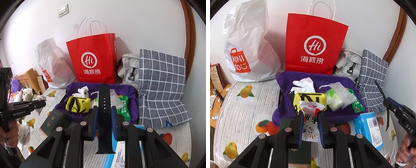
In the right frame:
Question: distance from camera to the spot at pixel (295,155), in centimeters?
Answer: 13.3 cm

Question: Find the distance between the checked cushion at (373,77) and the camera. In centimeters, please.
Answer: 37.7 cm

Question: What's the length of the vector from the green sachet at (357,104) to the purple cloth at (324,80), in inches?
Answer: 7.0 in

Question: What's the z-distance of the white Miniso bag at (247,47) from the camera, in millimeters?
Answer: 183 mm

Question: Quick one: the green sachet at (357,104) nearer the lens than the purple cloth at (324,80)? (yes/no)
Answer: yes

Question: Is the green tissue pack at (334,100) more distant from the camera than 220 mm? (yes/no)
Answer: yes

